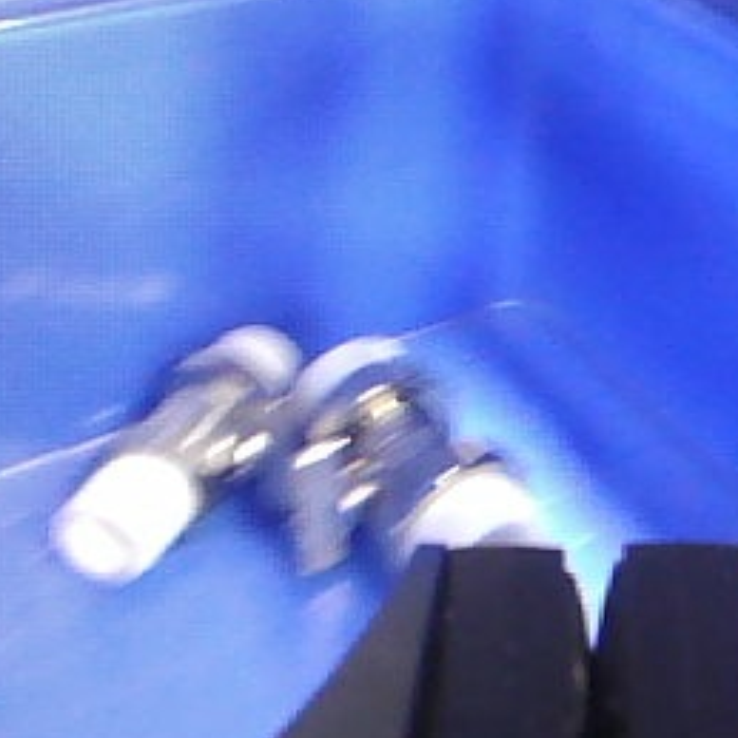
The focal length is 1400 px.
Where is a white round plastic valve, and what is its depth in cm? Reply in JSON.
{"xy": [132, 511], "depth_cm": 42.4}
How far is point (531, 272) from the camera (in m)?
0.555
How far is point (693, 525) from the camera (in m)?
0.447
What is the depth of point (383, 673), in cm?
9.4
